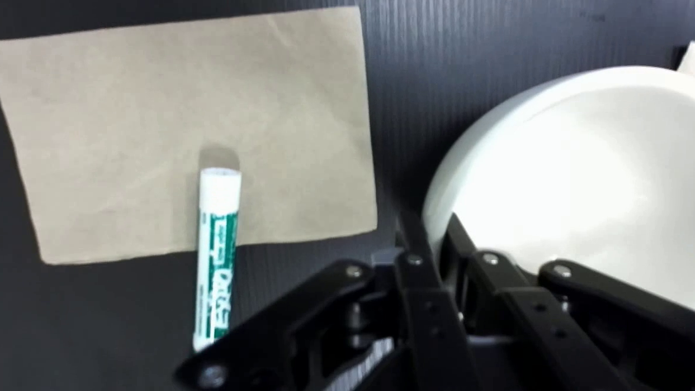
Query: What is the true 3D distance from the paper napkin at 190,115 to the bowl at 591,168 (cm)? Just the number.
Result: 17.8
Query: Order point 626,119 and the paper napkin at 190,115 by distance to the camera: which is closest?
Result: point 626,119
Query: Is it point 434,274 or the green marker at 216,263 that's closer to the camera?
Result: point 434,274
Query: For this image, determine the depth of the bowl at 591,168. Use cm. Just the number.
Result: 18.0
